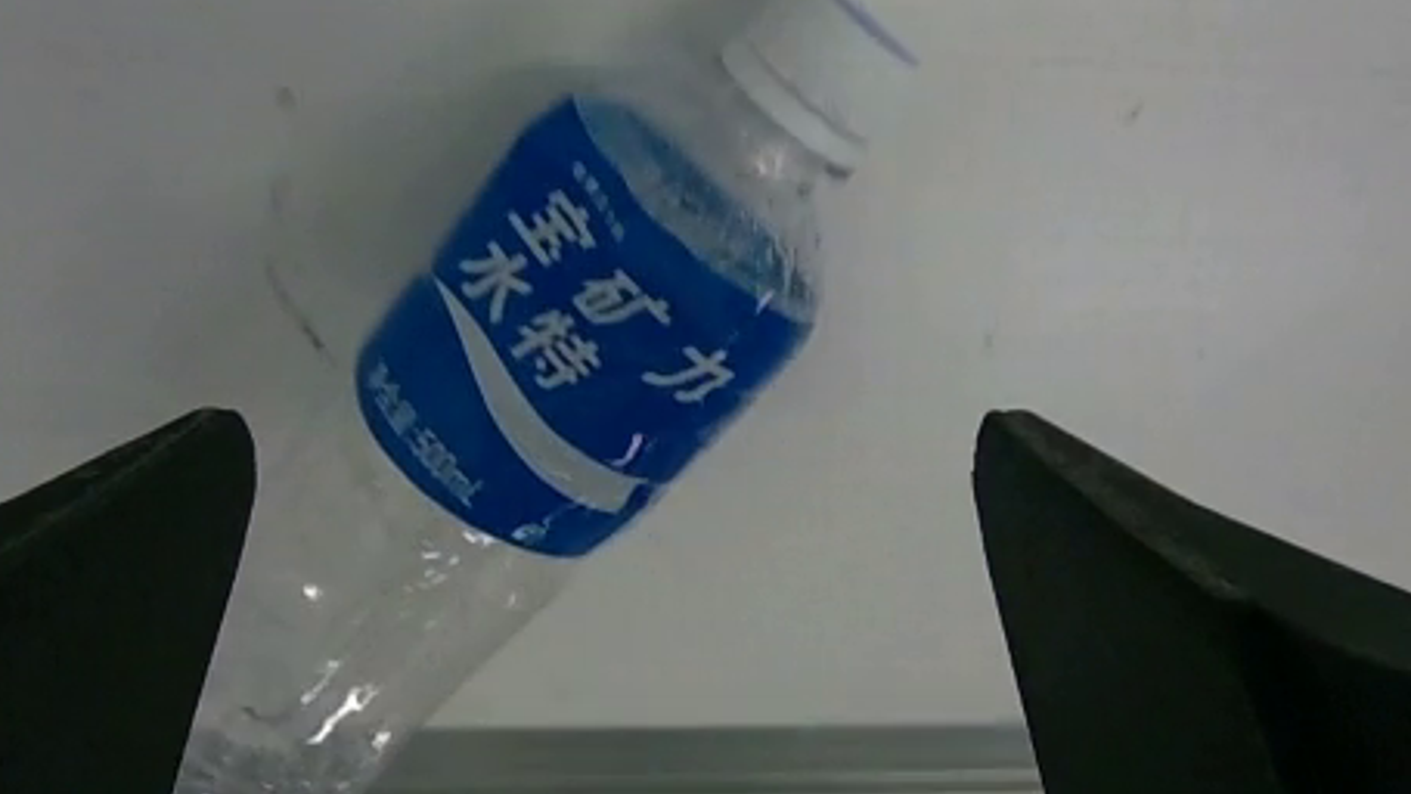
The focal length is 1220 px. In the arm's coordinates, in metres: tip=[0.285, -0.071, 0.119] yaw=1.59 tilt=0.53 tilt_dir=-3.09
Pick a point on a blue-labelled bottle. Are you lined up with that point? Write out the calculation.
Blue-labelled bottle: pixel (587, 348)
Spot straight below the gripper: (629, 280)
Offset right in the picture: about -0.007 m
Offset up in the picture: about -0.012 m
Picture right, in the arm's axes = (cos(yaw), sin(yaw)) = (cos(1.59), sin(1.59)) = (-0.019, 1.000)
Picture up, in the arm's axes = (-sin(yaw), cos(yaw)) = (-1.000, -0.019)
Move = offset right * picture right + offset up * picture up = -0.007 * (-0.019, 1.000) + (-0.012) * (-1.000, -0.019) = (0.012, -0.007) m
Target = tip + move = (0.285, -0.071) + (0.012, -0.007) = (0.297, -0.078) m
Length of the move = sqrt(0.012^2 + (-0.007)^2) = 0.014 m
Lined up (within 0.02 m)? 0.014 < 0.02, so yes
